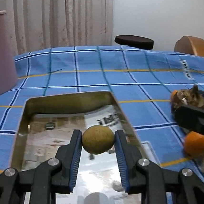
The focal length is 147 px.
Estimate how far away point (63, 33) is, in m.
1.35
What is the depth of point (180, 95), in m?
0.12
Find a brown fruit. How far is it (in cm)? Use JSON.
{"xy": [189, 98], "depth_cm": 10.8}
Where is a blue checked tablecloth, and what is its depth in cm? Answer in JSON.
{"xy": [95, 70], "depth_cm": 42.9}
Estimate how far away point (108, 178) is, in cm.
16.1
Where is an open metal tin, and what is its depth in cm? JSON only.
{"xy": [69, 99], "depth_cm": 24.8}
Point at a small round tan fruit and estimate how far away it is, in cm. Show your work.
Pixel: (98, 140)
Edges: (98, 125), (98, 154)
Apparent size = 154 − 125 = 29 px
Actual size ≈ 2.3 cm
Depth = focal length × actual size / apparent size = 147 × 2.3 / 29 = 11.7 cm
